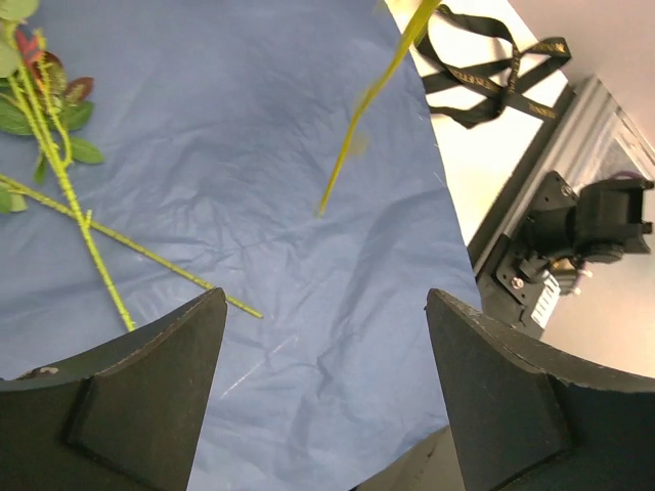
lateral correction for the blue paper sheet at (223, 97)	left
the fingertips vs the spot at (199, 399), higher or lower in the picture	higher
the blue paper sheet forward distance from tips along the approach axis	29.0 centimeters
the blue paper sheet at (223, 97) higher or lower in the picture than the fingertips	higher
